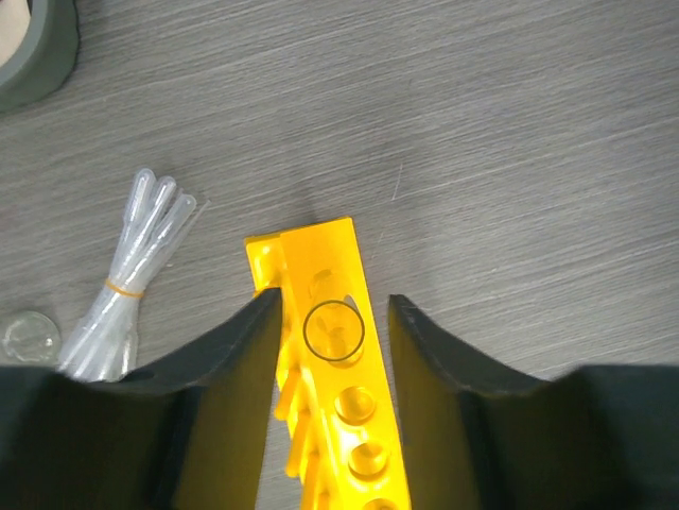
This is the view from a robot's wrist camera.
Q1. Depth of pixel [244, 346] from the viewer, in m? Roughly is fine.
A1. Around 0.09 metres.

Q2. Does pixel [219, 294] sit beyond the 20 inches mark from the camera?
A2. No.

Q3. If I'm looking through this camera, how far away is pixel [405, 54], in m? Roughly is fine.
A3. Around 0.30 metres.

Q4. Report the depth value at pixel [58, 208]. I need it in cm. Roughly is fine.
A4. Around 30 centimetres.

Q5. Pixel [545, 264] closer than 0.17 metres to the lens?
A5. No.

